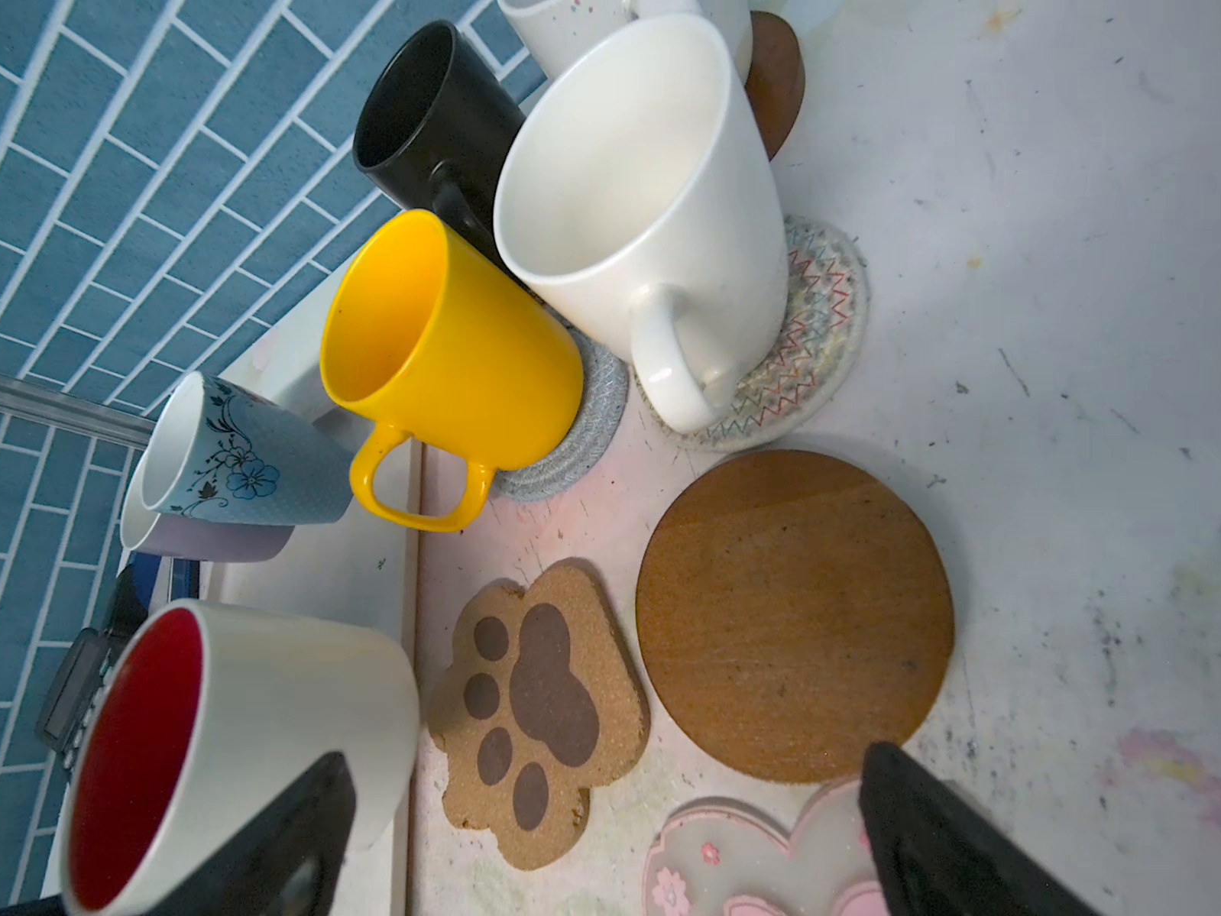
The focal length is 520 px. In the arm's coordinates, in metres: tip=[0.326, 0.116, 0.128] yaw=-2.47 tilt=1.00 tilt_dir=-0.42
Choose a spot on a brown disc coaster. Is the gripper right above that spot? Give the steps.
Brown disc coaster: at (795, 612)
Going straight down, the gripper lands at: (777, 738)
Error right in the picture ≈ 0.012 m
Error up in the picture ≈ 0.038 m
Picture right, in the arm's axes = (cos(yaw), sin(yaw)) = (cos(-2.47), sin(-2.47)) = (-0.783, -0.622)
Picture up, in the arm's axes = (-sin(yaw), cos(yaw)) = (0.622, -0.783)
Move = error right × picture right + error up × picture up = 0.012 × (-0.783, -0.622) + 0.038 × (0.622, -0.783) = (0.014, -0.037) m
New position = tip + move = (0.326, 0.116) + (0.014, -0.037) = (0.340, 0.079) m
Length of the move = √(0.014² + (-0.037)²) = 0.040 m
Lined up (within 0.02 m)? 0.040 ≥ 0.02, so no
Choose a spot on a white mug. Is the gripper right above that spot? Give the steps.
White mug: at (239, 691)
Going straight down, the gripper lands at: (777, 738)
Error right in the picture ≈ -0.137 m
Error up in the picture ≈ 0.014 m
Picture right, in the arm's axes = (cos(yaw), sin(yaw)) = (cos(-2.47), sin(-2.47)) = (-0.783, -0.622)
Picture up, in the arm's axes = (-sin(yaw), cos(yaw)) = (0.622, -0.783)
Move = error right × picture right + error up × picture up = -0.137 × (-0.783, -0.622) + 0.014 × (0.622, -0.783) = (0.116, 0.074) m
New position = tip + move = (0.326, 0.116) + (0.116, 0.074) = (0.442, 0.190) m
Length of the move = √(0.116² + 0.074²) = 0.138 m
Lined up (within 0.02 m)? 0.138 ≥ 0.02, so no
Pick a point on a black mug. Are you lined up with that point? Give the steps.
Black mug: at (438, 127)
Going straight down, the gripper lands at: (777, 738)
Error right in the picture ≈ -0.095 m
Error up in the picture ≈ 0.244 m
Picture right, in the arm's axes = (cos(yaw), sin(yaw)) = (cos(-2.47), sin(-2.47)) = (-0.783, -0.622)
Picture up, in the arm's axes = (-sin(yaw), cos(yaw)) = (0.622, -0.783)
Move = error right × picture right + error up × picture up = -0.095 × (-0.783, -0.622) + 0.244 × (0.622, -0.783) = (0.226, -0.132) m
New position = tip + move = (0.326, 0.116) + (0.226, -0.132) = (0.552, -0.016) m
Length of the move = √(0.226² + (-0.132)²) = 0.262 m
Lined up (within 0.02 m)? 0.262 ≥ 0.02, so no
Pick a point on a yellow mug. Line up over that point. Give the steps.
Yellow mug: at (448, 357)
Going straight down, the gripper lands at: (777, 738)
Error right in the picture ≈ -0.079 m
Error up in the picture ≈ 0.124 m
Picture right, in the arm's axes = (cos(yaw), sin(yaw)) = (cos(-2.47), sin(-2.47)) = (-0.783, -0.622)
Picture up, in the arm's axes = (-sin(yaw), cos(yaw)) = (0.622, -0.783)
Move = error right × picture right + error up × picture up = -0.079 × (-0.783, -0.622) + 0.124 × (0.622, -0.783) = (0.139, -0.048) m
New position = tip + move = (0.326, 0.116) + (0.139, -0.048) = (0.465, 0.068) m
Length of the move = √(0.139² + (-0.048)²) = 0.147 m
Lined up before the move (within 0.02 m)? 0.147 ≥ 0.02, so no
